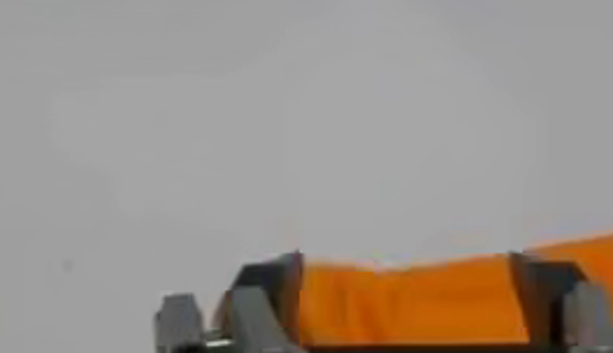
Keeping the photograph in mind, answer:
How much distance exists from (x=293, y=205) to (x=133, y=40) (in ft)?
0.595

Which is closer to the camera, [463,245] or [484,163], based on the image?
[463,245]

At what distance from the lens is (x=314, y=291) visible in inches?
12.07

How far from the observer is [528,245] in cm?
34.2

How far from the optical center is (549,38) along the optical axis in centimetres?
53.6

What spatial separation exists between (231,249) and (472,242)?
0.348ft

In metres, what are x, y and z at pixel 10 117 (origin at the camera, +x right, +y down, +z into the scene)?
(-0.145, -0.030, 0.391)

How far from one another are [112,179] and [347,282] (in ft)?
0.394

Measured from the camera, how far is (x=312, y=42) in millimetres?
491

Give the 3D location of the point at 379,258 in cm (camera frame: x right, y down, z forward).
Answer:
(3.2, 3.4, 32.8)

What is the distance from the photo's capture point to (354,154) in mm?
391

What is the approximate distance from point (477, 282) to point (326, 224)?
71 millimetres

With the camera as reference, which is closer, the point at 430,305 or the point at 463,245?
the point at 430,305

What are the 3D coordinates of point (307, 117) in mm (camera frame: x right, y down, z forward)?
(1, -33, 417)

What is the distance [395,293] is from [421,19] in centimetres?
28.5

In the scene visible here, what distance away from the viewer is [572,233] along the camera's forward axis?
1.158ft

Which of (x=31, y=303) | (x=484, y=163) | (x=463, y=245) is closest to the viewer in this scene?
(x=31, y=303)

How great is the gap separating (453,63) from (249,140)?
0.163 m

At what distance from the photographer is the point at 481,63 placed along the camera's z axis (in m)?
0.489

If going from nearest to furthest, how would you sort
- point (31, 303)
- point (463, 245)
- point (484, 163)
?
point (31, 303)
point (463, 245)
point (484, 163)

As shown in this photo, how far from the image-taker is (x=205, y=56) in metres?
0.463

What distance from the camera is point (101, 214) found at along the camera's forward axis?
0.337 metres
